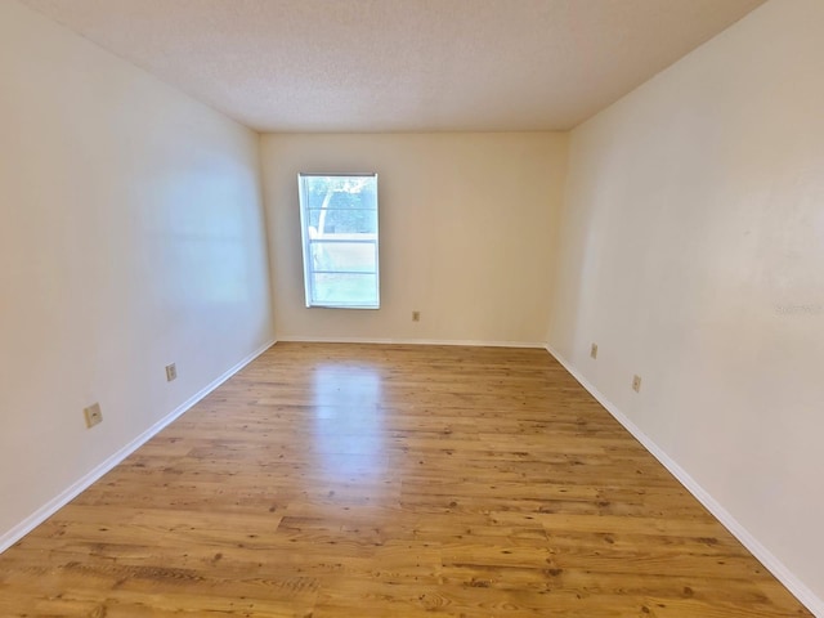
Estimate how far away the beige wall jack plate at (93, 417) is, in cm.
193.4
